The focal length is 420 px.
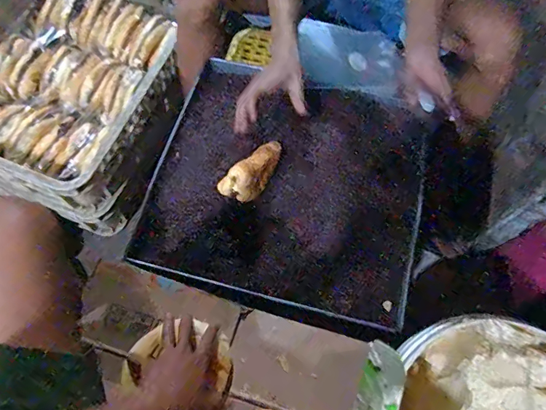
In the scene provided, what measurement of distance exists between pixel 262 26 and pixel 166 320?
0.676m

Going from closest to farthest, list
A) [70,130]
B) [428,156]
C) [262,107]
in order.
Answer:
[262,107] → [428,156] → [70,130]

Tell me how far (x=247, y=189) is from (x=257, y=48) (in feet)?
1.458

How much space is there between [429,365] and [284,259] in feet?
0.921

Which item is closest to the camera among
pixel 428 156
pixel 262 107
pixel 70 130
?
pixel 262 107

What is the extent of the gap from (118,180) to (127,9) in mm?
454

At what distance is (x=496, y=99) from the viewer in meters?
0.779

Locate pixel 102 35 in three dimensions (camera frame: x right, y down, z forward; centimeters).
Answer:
(-41.3, -41.0, 102.2)

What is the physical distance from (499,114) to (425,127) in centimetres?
13.2

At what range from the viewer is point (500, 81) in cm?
76.8

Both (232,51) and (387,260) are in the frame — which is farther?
(232,51)

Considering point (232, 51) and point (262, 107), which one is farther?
point (232, 51)

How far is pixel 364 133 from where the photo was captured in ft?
2.620

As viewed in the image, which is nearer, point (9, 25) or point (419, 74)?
point (419, 74)

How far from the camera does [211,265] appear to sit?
68.8 cm

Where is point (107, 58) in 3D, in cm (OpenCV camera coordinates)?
(-38.9, -34.4, 99.0)

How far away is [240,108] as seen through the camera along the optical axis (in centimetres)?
73.0

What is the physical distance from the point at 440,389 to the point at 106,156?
0.702 meters

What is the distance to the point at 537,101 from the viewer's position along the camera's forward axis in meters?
0.730

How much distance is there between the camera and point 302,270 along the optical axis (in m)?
0.712

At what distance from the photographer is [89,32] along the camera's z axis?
1014mm

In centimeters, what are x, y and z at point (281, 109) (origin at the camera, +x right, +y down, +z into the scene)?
(1.5, -16.4, 72.3)

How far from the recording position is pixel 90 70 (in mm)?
968
